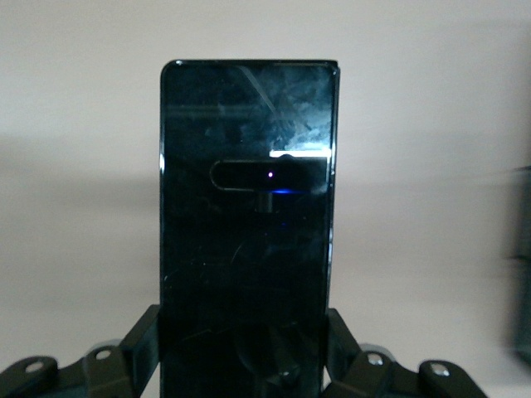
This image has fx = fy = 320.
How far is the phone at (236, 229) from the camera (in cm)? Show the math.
Real span ≈ 6.4 cm
Endpoints: (160, 229), (331, 229)
Span in pixels = 331 - 160 = 171 px
Distance = focal length · real span / span in pixels = 320 · 6.4 / 171 = 12.0 cm
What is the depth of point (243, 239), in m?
0.121
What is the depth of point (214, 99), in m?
0.116
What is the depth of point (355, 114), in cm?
29.9
